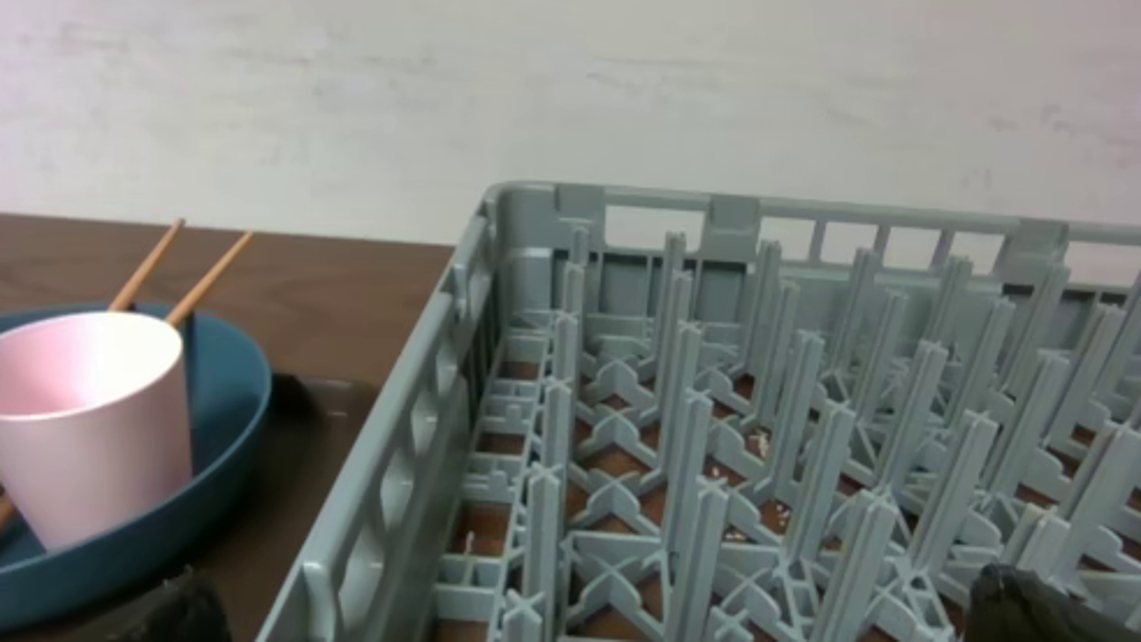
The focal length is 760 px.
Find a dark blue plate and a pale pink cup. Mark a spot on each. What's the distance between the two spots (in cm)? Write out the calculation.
Dark blue plate: pixel (26, 585), depth ≈ 24.9 cm
Pale pink cup: pixel (63, 390), depth ≈ 30.2 cm
Difference across the image ≈ 6.8 cm
Depth difference = 30.2 - 24.9 = 5.3 cm
Total distance = sqrt(difference across the image^2 + depth difference^2) = sqrt(6.8^2 + 5.3^2) = 8.6 cm
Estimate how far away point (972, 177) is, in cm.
56.7
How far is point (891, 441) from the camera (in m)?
0.361
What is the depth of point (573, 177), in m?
0.584
